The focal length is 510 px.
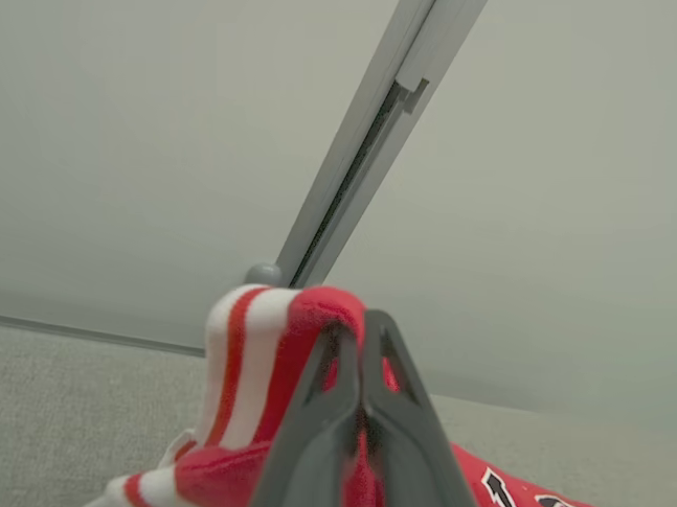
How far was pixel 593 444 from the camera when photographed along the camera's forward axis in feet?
1.213

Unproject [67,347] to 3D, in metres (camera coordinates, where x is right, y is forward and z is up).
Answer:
(-0.132, 0.250, -0.046)

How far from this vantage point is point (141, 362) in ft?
0.853

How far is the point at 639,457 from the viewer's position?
1.256ft

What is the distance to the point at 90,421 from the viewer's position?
220mm

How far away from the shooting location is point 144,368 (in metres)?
0.257

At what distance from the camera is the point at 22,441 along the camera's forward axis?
201 millimetres

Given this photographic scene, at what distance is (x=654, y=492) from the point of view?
13.81 inches

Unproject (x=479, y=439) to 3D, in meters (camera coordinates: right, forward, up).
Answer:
(0.091, 0.316, -0.121)

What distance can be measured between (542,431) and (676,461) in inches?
6.34

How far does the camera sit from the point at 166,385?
0.254 metres

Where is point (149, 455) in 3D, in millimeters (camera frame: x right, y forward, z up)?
(-82, 218, -88)

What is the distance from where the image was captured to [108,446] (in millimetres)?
213

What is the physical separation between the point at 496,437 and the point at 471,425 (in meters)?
0.019
